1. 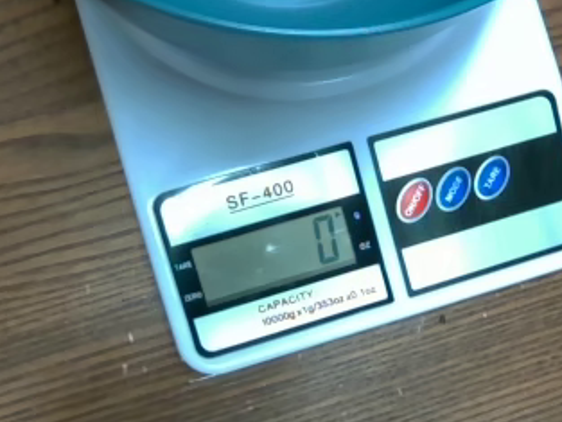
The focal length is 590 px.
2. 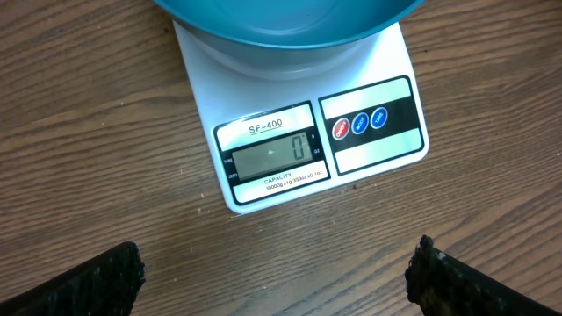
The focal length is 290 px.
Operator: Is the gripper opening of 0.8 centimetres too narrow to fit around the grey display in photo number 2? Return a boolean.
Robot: True
